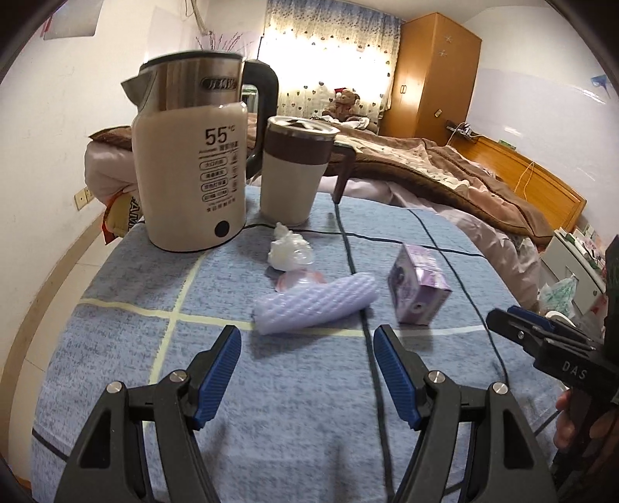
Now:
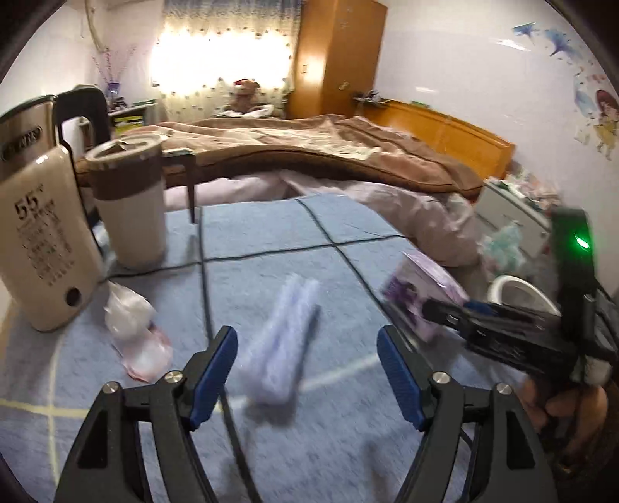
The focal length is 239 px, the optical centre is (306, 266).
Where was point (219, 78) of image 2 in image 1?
[320, 83]
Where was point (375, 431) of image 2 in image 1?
[463, 378]
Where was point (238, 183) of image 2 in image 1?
[352, 183]
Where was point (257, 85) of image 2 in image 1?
[357, 97]
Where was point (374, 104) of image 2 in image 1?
[465, 137]
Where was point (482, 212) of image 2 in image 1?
[547, 260]
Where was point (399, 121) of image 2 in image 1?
[486, 158]
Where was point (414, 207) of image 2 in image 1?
[492, 241]
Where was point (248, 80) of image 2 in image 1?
[349, 90]
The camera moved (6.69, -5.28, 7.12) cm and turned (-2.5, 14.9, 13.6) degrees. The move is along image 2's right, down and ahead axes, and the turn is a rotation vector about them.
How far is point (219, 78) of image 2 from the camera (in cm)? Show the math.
Match in image 1: (320, 83)
Lens distortion: too large to triangulate
Depth by eye ≈ 175.6 cm
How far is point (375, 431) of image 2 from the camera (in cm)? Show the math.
Match in image 1: (463, 378)
Lens distortion: too large to triangulate
Depth by eye ≈ 13.4 cm
